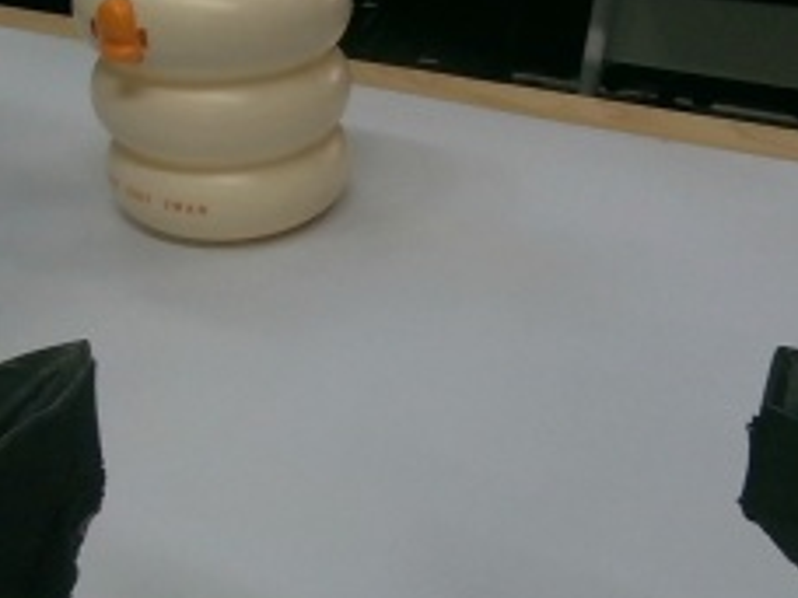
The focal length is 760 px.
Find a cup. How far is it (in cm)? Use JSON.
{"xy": [208, 8], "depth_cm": 24.7}
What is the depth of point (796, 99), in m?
1.502
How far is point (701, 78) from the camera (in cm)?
156.3
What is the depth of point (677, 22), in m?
1.526
